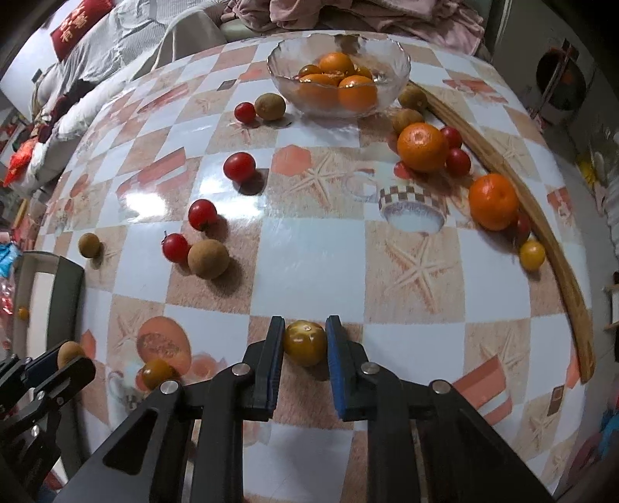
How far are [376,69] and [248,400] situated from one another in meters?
0.284

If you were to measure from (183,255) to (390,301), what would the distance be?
13.4 cm

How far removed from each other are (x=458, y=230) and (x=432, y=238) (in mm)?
23

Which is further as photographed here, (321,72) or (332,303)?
(321,72)

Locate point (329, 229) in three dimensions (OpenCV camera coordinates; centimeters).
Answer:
(1.6, -2.2, 14.7)

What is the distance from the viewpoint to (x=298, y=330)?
11.7 cm

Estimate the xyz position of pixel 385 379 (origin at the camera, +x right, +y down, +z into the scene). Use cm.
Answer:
(2.9, 4.0, 7.3)

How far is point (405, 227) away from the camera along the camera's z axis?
0.465 feet

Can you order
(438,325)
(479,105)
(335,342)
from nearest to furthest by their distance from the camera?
(335,342) → (438,325) → (479,105)

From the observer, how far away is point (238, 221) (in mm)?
157

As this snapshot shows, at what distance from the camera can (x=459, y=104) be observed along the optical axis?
0.173 meters

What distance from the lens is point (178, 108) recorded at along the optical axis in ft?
0.723

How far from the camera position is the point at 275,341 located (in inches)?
3.91

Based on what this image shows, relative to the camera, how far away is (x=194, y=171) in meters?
0.178

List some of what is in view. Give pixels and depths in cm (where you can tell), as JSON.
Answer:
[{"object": "yellow-green tomato", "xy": [305, 342], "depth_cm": 11.4}, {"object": "wooden strip", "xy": [542, 216]}]

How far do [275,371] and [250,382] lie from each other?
0.011 meters

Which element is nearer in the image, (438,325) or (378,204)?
(438,325)

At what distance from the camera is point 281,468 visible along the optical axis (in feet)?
0.348
